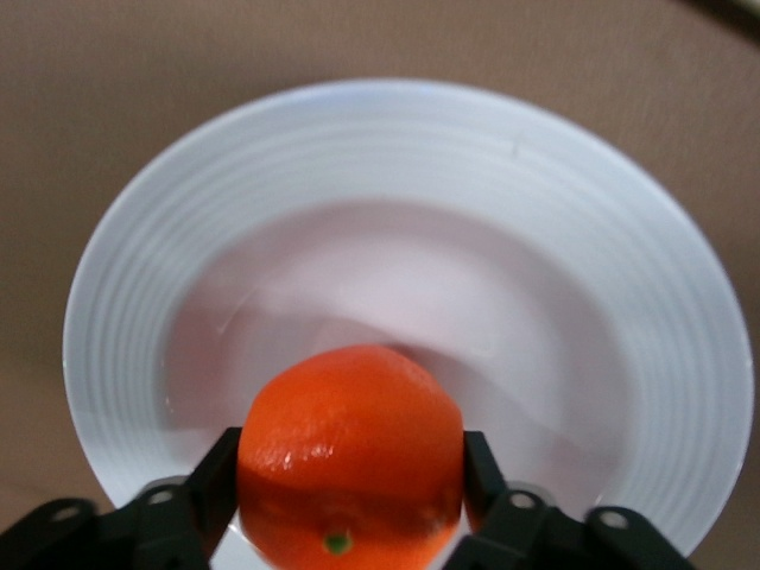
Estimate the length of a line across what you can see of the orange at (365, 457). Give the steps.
Physical size ≈ 6.4 cm
Opposite edges: (238, 457), (463, 457)
Size in the image = 463 − 238 = 225 px
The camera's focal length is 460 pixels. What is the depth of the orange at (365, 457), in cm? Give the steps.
Depth = focal length × physical size / size in the image = 460 × 6.4 / 225 = 13.1 cm
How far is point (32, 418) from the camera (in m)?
0.200
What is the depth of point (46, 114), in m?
0.151
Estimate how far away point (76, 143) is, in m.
0.154
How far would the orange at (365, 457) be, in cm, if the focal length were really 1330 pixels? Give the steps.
Depth = focal length × physical size / size in the image = 1330 × 6.4 / 225 = 37.8 cm
